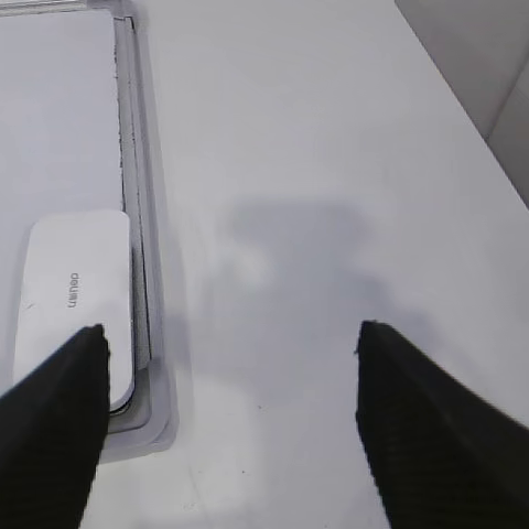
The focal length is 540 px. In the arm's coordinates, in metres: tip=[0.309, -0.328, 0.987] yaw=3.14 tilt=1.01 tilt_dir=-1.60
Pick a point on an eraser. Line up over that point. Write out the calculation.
Eraser: at (74, 299)
Spot straight below the gripper: (209, 496)
Gap right in the picture: about -0.076 m
Gap up in the picture: about 0.095 m
Picture right, in the arm's axes = (cos(yaw), sin(yaw)) = (cos(3.14), sin(3.14)) = (-1.000, 0.002)
Picture up, in the arm's axes = (-sin(yaw), cos(yaw)) = (-0.002, -1.000)
Move = gap right * picture right + gap up * picture up = -0.076 * (-1.000, 0.002) + 0.095 * (-0.002, -1.000) = (0.076, -0.095) m
Goal = tip + move = (0.309, -0.328) + (0.076, -0.095) = (0.385, -0.423) m
Distance to move = sqrt(0.076^2 + (-0.095)^2) = 0.122 m
Lined up to begin with (within 0.02 m)? 0.122 >= 0.02, so no
